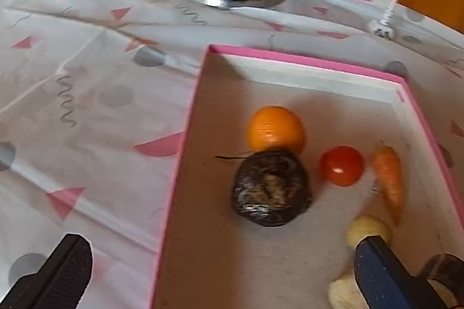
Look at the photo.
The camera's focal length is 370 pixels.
In a swap of the tomato at (x=342, y=166) and the dark round fruit at (x=269, y=189), is the tomato at (x=342, y=166)'s trip across the image toward the left or right?
left
To hold on to the small carrot at (x=385, y=160) for as long as possible while panning, which way should the camera go, right or left?
right
Spin the picture a full turn in its own plane. Which side of the dark round fruit at (x=269, y=189) is the yellow-green fruit at (x=361, y=227) on then, right or left?
right
Would a person facing the camera need to reach to their left to get the tomato at (x=342, y=166)?
yes
